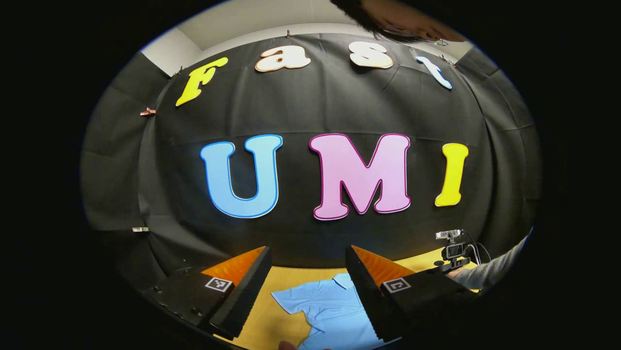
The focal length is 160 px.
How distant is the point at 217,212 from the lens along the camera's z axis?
501 mm

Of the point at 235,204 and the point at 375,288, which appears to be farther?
the point at 235,204

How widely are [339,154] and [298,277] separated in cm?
52.8

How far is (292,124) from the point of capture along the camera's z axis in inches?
18.58

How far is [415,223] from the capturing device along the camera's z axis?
483mm

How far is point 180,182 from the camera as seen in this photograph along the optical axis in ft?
1.631

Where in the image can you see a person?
(489, 275)

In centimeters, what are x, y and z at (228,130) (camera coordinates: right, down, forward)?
(-28.9, -18.9, 47.5)

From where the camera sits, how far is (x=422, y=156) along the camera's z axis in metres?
0.443

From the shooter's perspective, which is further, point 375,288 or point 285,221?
point 285,221

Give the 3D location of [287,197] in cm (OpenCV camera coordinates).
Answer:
(-7.1, 7.5, 48.8)

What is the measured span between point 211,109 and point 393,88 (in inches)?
27.73

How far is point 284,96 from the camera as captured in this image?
46.8 centimetres

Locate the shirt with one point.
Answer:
(330, 310)

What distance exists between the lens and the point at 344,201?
47.9cm

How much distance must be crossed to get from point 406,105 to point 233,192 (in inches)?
28.34

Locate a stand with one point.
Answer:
[454, 251]

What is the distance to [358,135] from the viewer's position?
0.457 metres

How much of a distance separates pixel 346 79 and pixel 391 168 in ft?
1.290

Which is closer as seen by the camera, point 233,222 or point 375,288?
point 375,288
